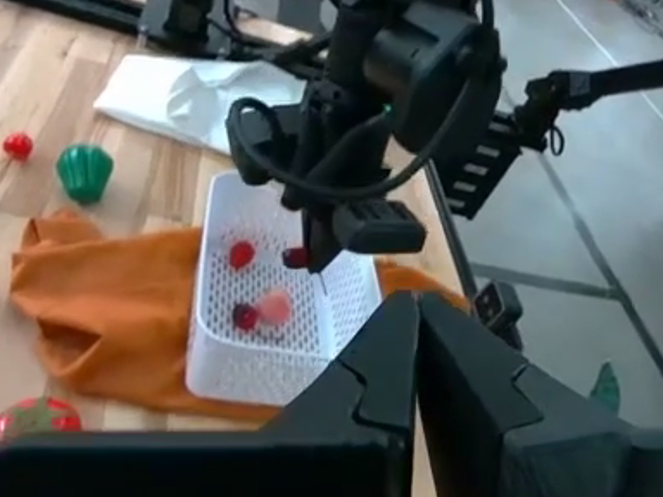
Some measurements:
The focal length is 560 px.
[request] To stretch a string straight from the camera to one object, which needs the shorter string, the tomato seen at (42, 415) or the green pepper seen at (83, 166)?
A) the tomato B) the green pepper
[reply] A
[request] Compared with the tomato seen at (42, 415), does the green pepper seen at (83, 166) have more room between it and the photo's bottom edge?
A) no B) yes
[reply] B
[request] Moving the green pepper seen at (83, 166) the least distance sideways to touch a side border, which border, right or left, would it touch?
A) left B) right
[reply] A
